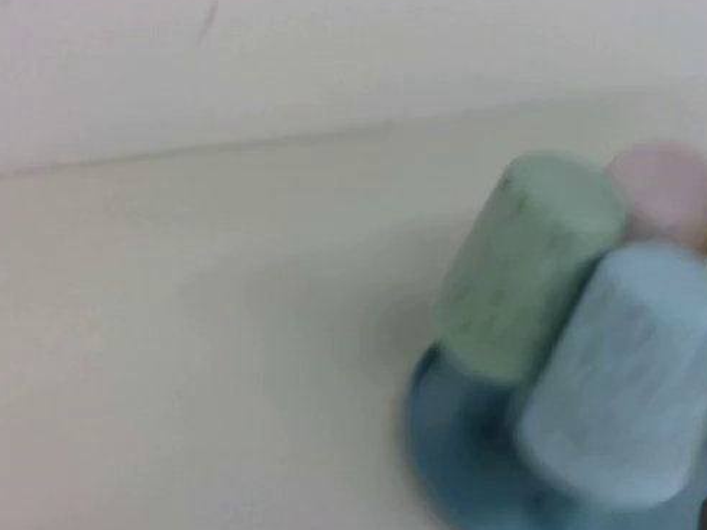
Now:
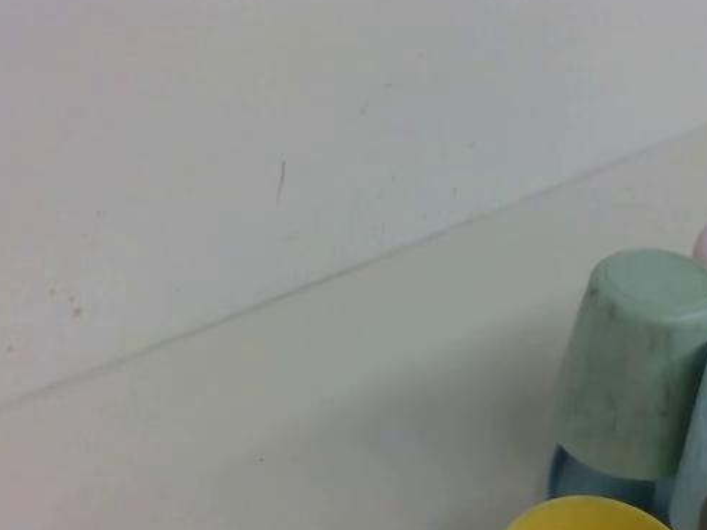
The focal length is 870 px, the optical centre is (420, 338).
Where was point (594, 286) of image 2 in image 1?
[510, 175]
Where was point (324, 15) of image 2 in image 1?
out of view
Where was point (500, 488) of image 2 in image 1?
[368, 378]
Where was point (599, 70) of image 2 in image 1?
[539, 9]
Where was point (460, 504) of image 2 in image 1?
[326, 385]
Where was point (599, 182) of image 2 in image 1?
[515, 124]
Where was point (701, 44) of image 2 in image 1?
[637, 12]
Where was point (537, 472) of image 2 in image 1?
[406, 371]
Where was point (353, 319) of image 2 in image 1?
[249, 195]
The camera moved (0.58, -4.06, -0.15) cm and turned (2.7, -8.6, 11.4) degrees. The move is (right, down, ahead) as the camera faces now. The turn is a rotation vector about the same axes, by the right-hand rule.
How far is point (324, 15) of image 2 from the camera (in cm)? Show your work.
Same point in image 1: out of view, so can't triangulate
Depth ~ 52.6 cm
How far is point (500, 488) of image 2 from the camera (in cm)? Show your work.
Same point in image 1: (368, 378)
Lens distortion: small
Corrected for the turn = (368, 378) rotated by (-2.7, 8.6, -11.4) degrees = (511, 416)
Disparity in y = 416 - 488 = -72 px
Pixels from centre = 416 - 338 = 78 px
Depth = (focal length * move down - pixels from centre * move ahead) / disparity = (870 * (-4.06) - 78 * (-0.15)) / (-72) = (-3532.2 - (-11.7)) / (-72) = -3520.5 / (-72) = 48.9 cm
